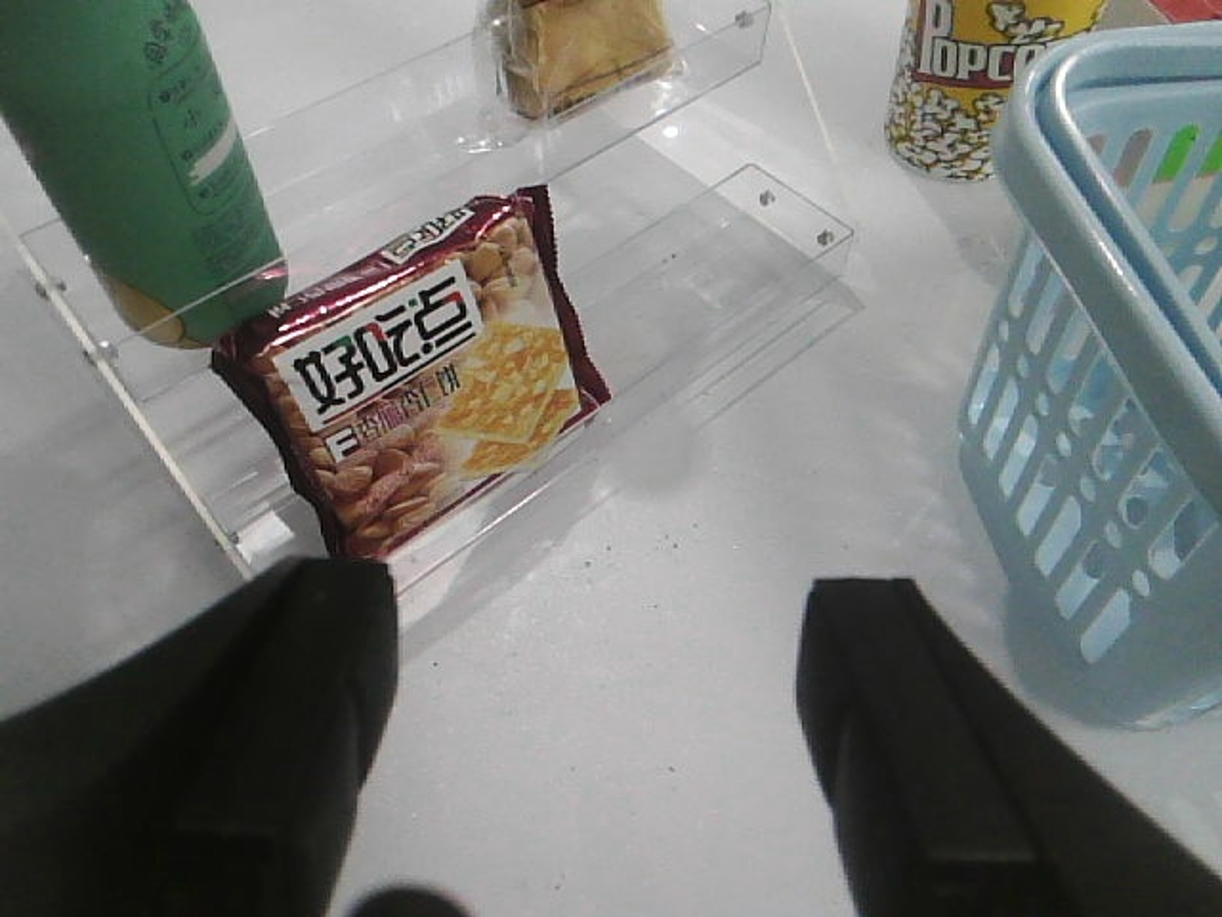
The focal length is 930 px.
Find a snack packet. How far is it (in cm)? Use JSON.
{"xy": [422, 373], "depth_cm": 37.0}
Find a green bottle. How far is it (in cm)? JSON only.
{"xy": [111, 96], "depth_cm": 27.7}
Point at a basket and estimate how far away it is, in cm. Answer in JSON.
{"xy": [1093, 405], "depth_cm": 33.1}
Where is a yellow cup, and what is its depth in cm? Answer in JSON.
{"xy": [965, 48], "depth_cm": 50.5}
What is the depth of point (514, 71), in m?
0.414
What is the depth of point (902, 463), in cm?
45.4
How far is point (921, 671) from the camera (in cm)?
9.3
